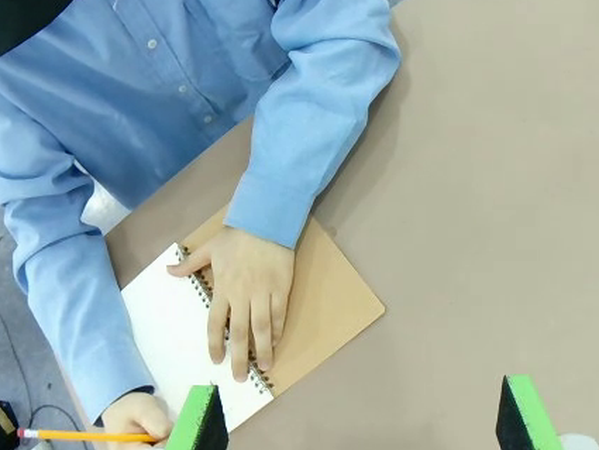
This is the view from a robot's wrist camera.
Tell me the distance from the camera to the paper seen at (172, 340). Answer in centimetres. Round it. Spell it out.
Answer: fifty-four centimetres
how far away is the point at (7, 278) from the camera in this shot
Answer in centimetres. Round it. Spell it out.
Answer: one hundred ninety-four centimetres
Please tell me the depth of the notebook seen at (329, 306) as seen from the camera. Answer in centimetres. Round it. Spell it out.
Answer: fifty centimetres
